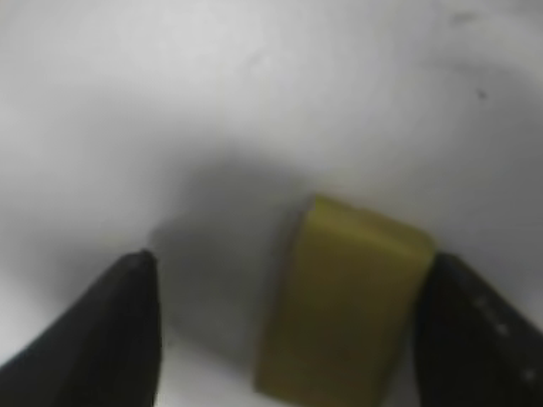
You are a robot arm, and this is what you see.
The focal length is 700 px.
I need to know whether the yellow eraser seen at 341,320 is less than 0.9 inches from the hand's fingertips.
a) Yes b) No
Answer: a) Yes
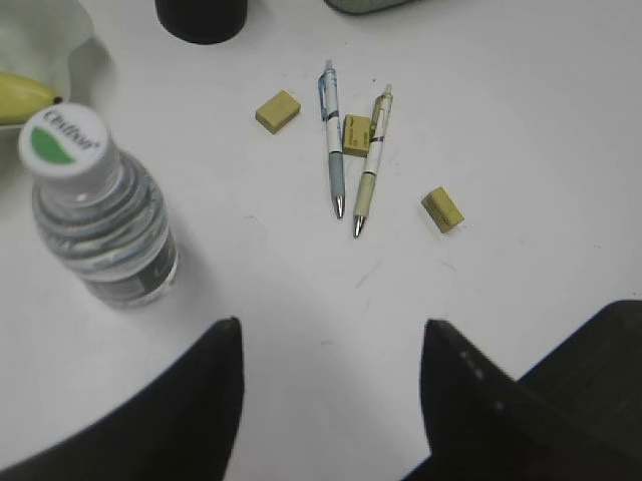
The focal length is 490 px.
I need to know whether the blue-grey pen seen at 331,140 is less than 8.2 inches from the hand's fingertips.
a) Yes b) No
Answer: b) No
